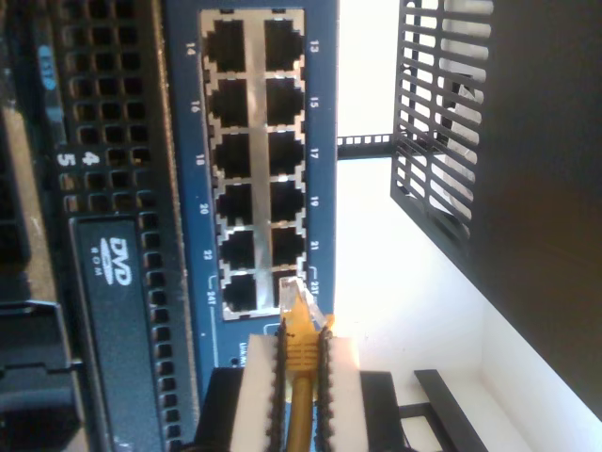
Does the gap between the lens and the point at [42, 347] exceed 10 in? No
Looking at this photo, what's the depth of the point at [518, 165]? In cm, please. 36.1 cm
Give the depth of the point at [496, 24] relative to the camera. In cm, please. 37.7 cm
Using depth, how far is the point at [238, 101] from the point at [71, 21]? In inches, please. 1.7 in
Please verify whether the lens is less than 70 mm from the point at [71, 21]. No
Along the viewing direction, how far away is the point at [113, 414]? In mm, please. 168 mm
